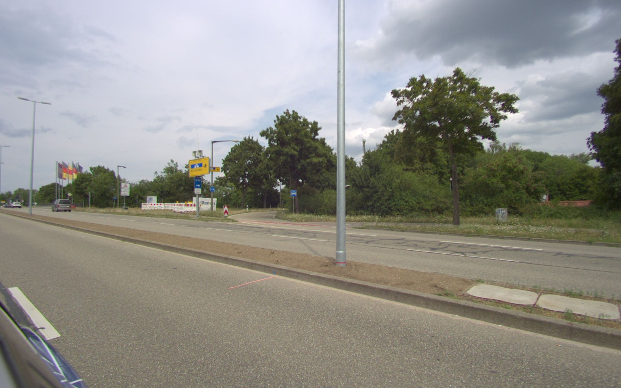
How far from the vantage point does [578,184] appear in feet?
261

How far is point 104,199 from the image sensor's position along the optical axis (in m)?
74.2

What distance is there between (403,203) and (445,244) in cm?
1564

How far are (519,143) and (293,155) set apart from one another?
3458 cm

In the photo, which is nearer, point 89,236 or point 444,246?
point 444,246

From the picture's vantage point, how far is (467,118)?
53.7ft

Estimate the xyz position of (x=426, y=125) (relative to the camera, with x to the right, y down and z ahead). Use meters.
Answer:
(6.75, -3.64, 18.03)

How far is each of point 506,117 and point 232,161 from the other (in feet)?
172

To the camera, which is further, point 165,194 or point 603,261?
point 165,194

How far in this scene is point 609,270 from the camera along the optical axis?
6.68 meters

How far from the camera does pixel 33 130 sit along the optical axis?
96.5 feet

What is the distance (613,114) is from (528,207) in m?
6.99

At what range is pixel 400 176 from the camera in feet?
92.9

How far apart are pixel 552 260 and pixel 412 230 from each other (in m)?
10.6

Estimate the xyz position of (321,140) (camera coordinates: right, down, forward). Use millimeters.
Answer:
(1817, -5753, 36666)

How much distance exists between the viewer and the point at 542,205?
813 inches

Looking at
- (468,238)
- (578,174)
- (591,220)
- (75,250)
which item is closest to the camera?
(75,250)

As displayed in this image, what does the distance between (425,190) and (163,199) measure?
64.0 metres

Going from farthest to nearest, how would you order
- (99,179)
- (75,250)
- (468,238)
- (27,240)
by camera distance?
(99,179) > (468,238) > (27,240) > (75,250)

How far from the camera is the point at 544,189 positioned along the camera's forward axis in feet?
73.0

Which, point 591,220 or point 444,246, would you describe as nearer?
point 444,246

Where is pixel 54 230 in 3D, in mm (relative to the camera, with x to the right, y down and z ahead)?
(-12819, 1863, 16460)

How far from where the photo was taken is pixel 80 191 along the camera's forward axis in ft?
250
